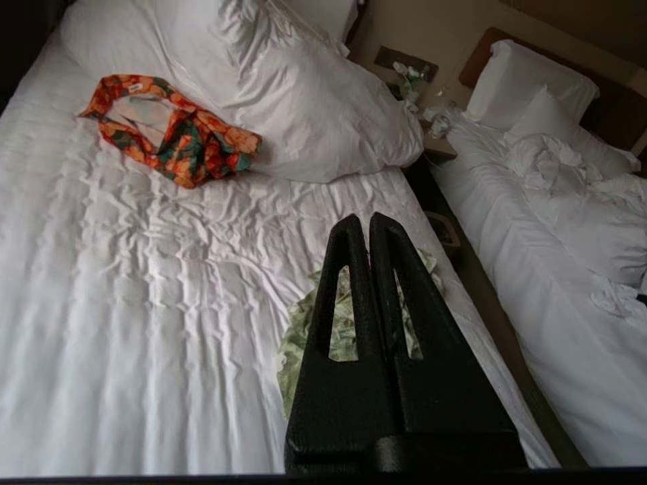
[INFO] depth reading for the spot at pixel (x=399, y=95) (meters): 2.20
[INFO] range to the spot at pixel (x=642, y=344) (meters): 1.32
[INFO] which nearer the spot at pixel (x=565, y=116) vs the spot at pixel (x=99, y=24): spot at pixel (x=99, y=24)
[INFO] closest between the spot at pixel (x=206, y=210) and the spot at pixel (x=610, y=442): spot at pixel (x=206, y=210)
